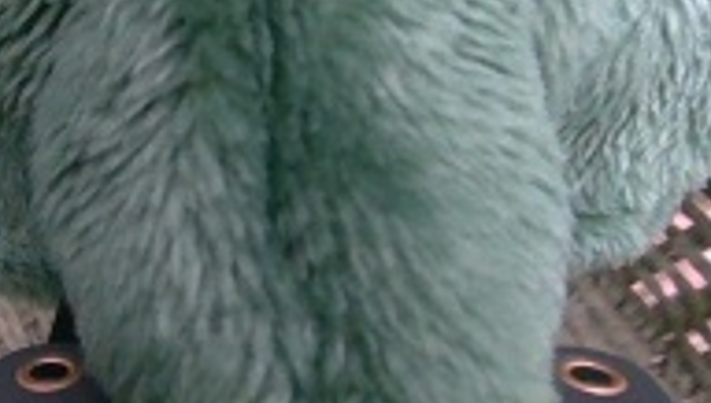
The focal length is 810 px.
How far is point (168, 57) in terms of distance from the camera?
65 mm

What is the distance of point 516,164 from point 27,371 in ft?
0.163

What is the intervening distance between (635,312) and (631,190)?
0.495 ft

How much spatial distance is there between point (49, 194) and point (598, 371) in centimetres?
5.6

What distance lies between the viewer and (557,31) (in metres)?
0.077

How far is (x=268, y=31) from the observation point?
2.58 inches

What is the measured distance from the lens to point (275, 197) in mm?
65

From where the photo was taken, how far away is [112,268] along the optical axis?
67mm

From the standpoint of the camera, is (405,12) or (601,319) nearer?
(405,12)

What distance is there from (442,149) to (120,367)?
3.3 cm

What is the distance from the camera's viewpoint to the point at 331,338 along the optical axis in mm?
64

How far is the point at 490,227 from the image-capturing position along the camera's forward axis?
69mm

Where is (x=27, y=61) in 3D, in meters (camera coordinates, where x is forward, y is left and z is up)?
(0.069, 0.030, 0.013)

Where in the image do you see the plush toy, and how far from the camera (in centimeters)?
(286, 123), 6.5 centimeters

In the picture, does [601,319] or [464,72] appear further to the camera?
[601,319]

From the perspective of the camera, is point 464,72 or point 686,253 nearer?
point 464,72

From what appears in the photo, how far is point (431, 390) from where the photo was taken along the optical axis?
65 millimetres

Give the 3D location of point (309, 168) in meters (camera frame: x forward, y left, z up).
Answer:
(0.065, 0.004, 0.003)
